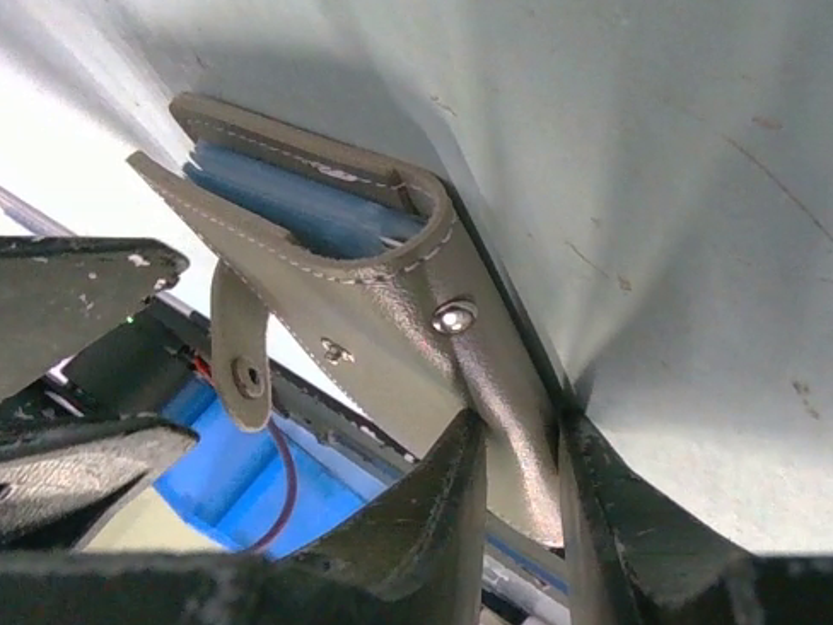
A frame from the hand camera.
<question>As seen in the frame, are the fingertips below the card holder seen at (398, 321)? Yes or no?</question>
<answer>yes</answer>
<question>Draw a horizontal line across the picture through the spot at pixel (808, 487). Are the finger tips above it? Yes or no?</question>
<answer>yes</answer>
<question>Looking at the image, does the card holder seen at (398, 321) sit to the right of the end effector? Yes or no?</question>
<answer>no</answer>
